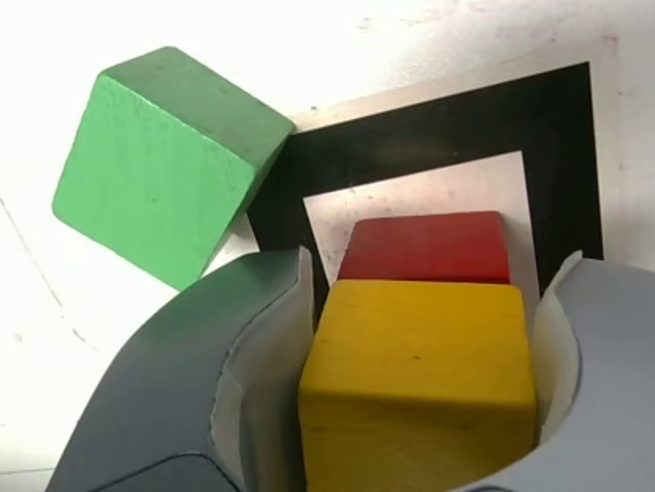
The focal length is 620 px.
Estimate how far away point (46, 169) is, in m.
0.190
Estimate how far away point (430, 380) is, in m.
0.108
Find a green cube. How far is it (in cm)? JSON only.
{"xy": [175, 149], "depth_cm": 13.7}
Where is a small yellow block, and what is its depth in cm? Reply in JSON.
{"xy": [417, 392], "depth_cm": 10.5}
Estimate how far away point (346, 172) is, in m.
0.175
